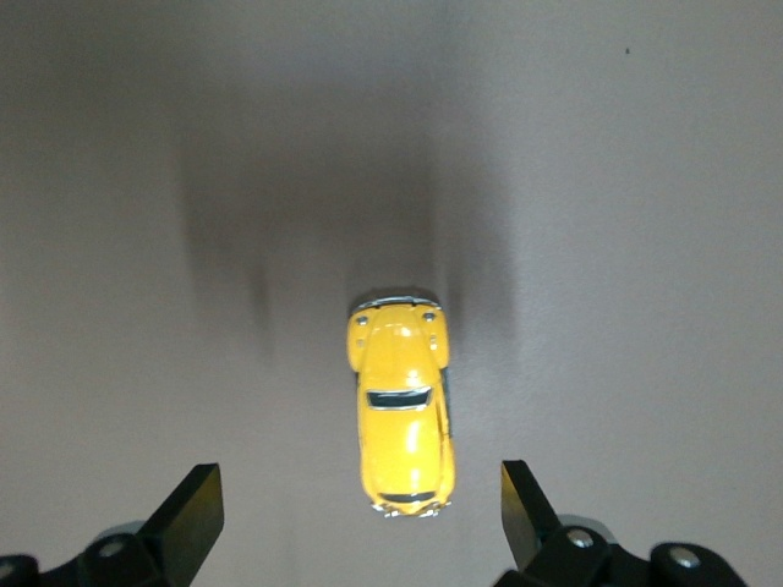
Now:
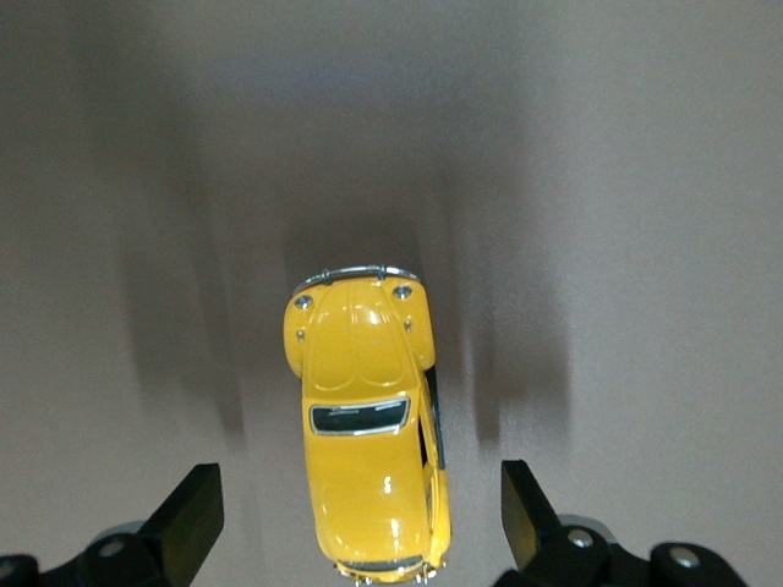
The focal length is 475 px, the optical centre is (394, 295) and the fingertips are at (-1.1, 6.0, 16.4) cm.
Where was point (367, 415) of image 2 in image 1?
[403, 398]
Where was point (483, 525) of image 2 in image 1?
[478, 479]
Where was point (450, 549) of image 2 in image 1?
[454, 493]
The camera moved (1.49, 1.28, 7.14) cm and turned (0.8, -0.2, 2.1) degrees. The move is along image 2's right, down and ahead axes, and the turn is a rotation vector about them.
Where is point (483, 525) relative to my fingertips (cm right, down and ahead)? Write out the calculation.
Same point in image 1: (478, 479)
Lens distortion: small
Corrected for the turn = (478, 479) rotated by (-0.8, 0.2, -2.1) degrees = (487, 484)
Disparity in y = 484 − 525 = -41 px
Pixels from centre = 484 − 295 = 189 px
Depth = (focal length × move down − pixels from centre × move ahead) ÷ disparity = (475 × 1.28 − 189 × 7.14) ÷ (-41) = (608 − 1349.46) ÷ (-41) = -741.46 ÷ (-41) = 18.1 cm
Right of the camera = (x − centre x) × depth ÷ focal length = (483 − 394) × 18.1 ÷ 475 = 3.4 cm
Down from the camera = (y − centre y) × depth ÷ focal length = (525 − 295) × 18.1 ÷ 475 = 8.8 cm
Offset = (right, down, depth) − fingertips = (3.4, 8.8, 18.1) − (-1.1, 6.0, 16.4) = (4.5, 2.8, 1.7) cm
Is that point where the fingertips would close? no
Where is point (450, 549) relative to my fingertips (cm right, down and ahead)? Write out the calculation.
Same point in image 1: (454, 493)
Lens distortion: small
Corrected for the turn = (454, 493) rotated by (-0.8, 0.2, -2.1) degrees = (463, 499)
Disparity in y = 499 − 549 = -50 px
Pixels from centre = 499 − 295 = 204 px
Depth = (focal length × move down − pixels from centre × move ahead) ÷ disparity = (475 × 1.28 − 204 × 7.14) ÷ (-50) = (608 − 1456.56) ÷ (-50) = -848.56 ÷ (-50) = 17.0 cm
Right of the camera = (x − centre x) × depth ÷ focal length = (450 − 394) × 17.0 ÷ 475 = 2.0 cm
Down from the camera = (y − centre y) × depth ÷ focal length = (549 − 295) × 17.0 ÷ 475 = 9.1 cm
Offset = (right, down, depth) − fingertips = (2.0, 9.1, 17.0) − (-1.1, 6.0, 16.4) = (3.1, 3.1, 0.6) cm
Is that point where the fingertips would close? no
